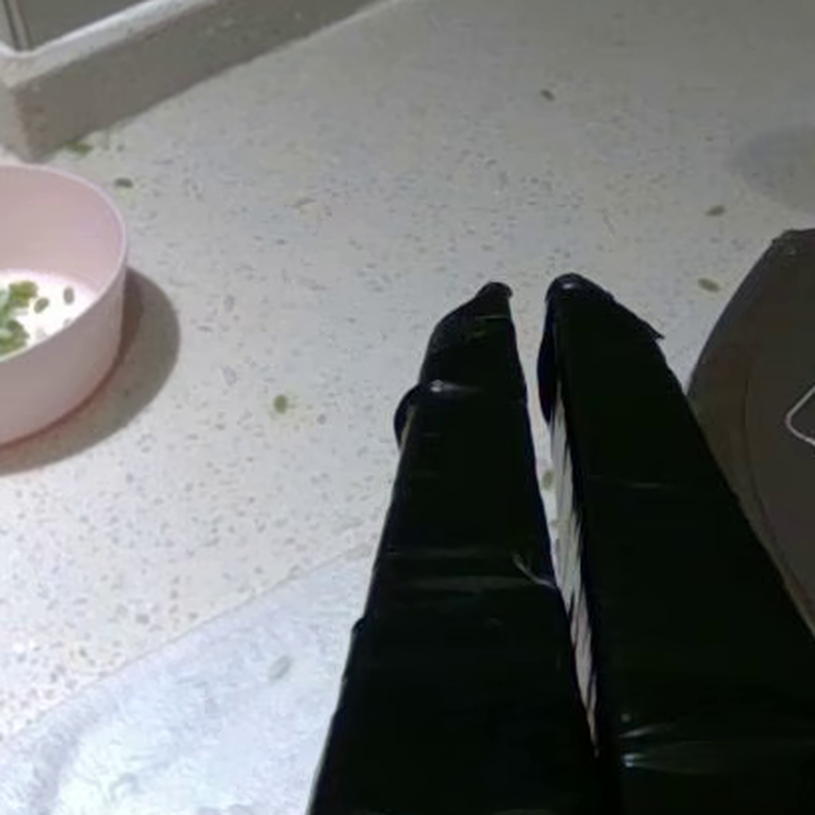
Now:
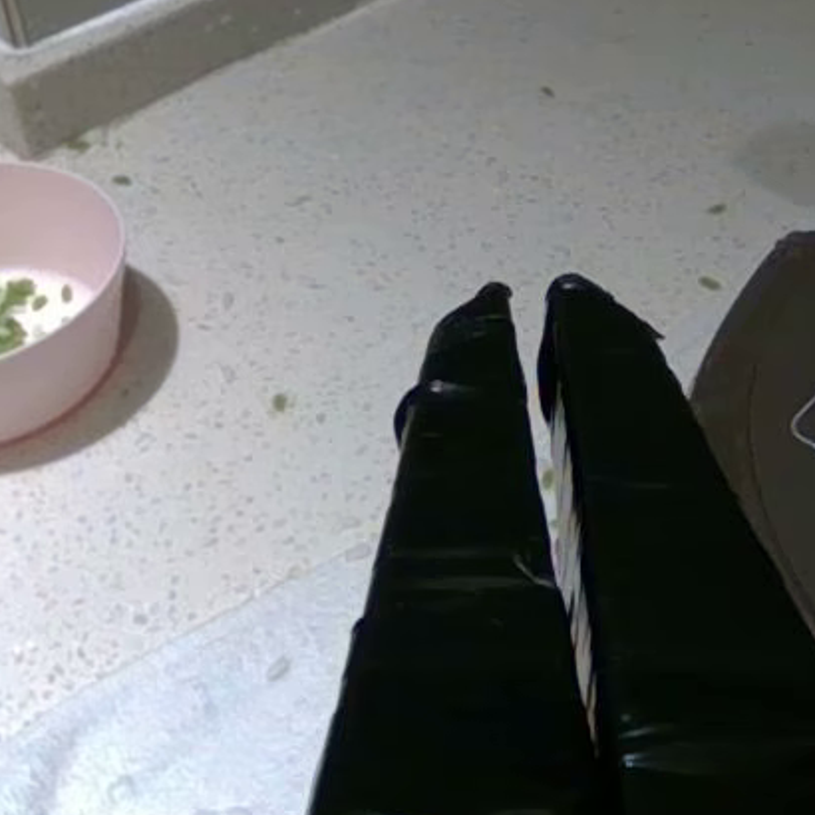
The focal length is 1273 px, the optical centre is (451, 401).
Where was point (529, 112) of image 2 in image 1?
[529, 115]
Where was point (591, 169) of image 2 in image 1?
[590, 172]
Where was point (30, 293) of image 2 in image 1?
[32, 295]
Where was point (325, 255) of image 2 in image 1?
[325, 257]
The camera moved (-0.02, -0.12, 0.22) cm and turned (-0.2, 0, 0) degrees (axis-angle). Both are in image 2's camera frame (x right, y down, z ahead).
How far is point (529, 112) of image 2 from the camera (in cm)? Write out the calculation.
Match in image 1: (529, 115)
Lens distortion: small
Corrected for the turn = (529, 115) rotated by (0.2, 0, 0) degrees = (529, 110)
Disparity in y = 110 - 112 = -2 px, too small to triangulate
Depth ≈ 57.6 cm
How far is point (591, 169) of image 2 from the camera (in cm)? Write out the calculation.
Match in image 1: (590, 172)
Lens distortion: small
Corrected for the turn = (590, 172) rotated by (0.2, 0, 0) degrees = (590, 167)
Disparity in y = 167 - 169 = -2 px, too small to triangulate
Depth ≈ 54.1 cm
